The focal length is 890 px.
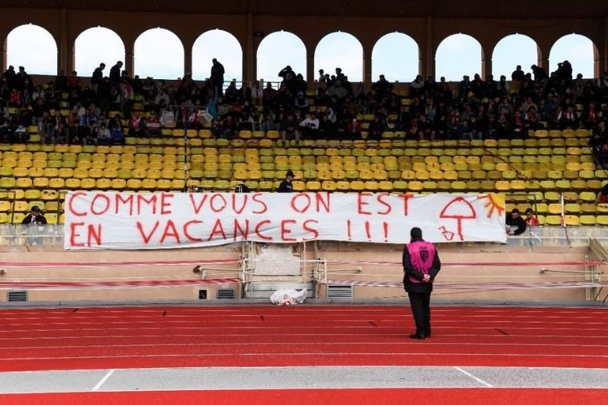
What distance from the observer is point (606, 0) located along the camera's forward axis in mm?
32502

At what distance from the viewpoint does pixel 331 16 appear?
34.4m

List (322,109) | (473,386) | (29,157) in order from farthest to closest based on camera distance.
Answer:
(322,109) > (29,157) > (473,386)

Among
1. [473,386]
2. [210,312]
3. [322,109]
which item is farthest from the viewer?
[322,109]

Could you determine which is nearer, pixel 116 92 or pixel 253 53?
pixel 116 92

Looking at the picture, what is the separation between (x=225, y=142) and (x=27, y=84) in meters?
7.42

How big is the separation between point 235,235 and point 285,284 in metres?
1.45

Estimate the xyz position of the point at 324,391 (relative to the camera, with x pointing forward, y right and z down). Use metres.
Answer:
(8.12, 0.19, 1.72)

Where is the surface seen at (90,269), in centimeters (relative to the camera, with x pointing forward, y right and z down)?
(1756, -421, 133)

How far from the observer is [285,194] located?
18373 mm

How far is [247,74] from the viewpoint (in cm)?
3372

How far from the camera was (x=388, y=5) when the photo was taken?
32.8 metres

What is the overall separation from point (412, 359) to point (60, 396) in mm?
4123

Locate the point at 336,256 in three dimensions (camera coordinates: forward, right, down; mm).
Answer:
(18133, 661, 1099)

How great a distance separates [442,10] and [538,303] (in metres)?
18.9

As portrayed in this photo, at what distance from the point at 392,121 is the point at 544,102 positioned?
5.21 m

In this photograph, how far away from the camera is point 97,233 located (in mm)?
17825

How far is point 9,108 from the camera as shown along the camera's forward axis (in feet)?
93.4

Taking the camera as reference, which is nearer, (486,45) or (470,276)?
(470,276)

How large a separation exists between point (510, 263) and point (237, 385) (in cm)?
1081

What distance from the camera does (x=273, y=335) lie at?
12559 mm

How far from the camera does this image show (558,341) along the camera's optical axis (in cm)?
1222

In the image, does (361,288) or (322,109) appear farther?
(322,109)
